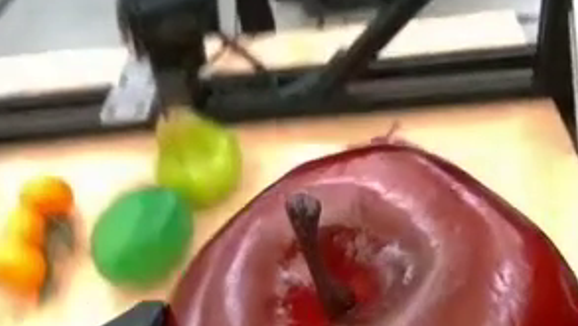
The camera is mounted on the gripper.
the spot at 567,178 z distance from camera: 0.52 m
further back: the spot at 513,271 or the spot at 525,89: The spot at 525,89
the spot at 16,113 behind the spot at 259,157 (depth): 0.10 m
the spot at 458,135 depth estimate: 0.58 m
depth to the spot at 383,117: 0.62 m
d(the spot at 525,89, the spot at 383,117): 0.14 m
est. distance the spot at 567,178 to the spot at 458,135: 0.11 m
